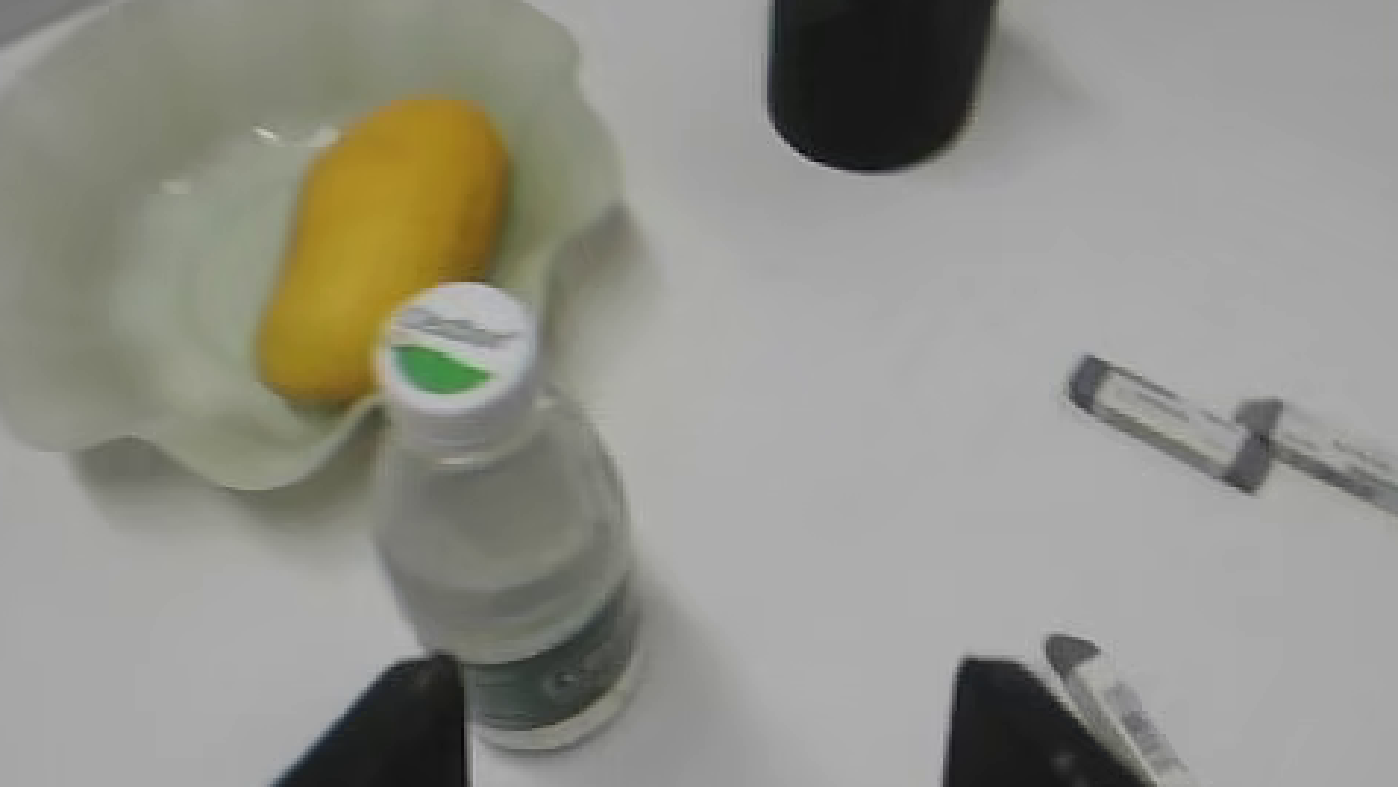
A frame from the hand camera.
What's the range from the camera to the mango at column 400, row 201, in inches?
~17.7 inches
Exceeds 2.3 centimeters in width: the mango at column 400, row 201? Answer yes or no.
Yes
